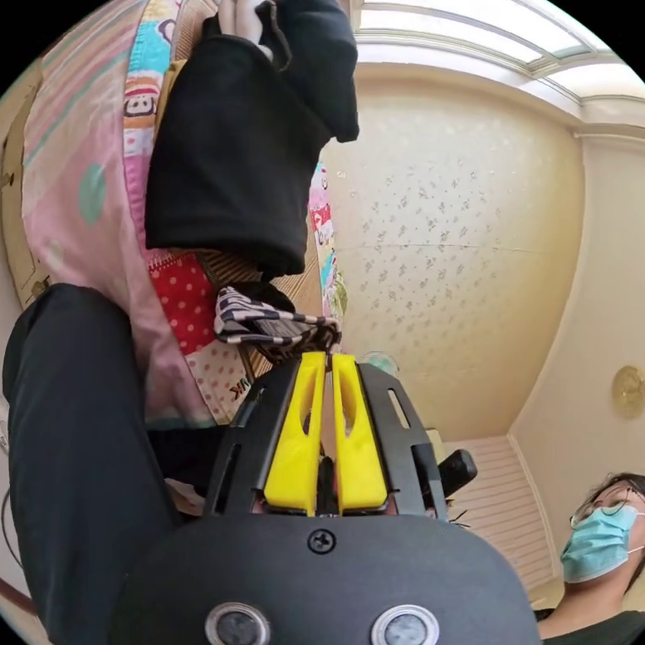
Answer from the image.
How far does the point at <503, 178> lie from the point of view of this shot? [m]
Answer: 1.71 metres.
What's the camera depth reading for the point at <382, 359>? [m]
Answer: 2.34 metres.
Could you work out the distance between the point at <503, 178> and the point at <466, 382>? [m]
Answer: 2.52 metres.
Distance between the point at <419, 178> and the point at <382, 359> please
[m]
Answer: 1.82 metres.
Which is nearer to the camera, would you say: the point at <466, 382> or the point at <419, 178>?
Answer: The point at <419, 178>.
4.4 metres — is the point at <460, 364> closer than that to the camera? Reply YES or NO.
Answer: YES.
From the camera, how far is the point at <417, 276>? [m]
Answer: 2.26 metres.
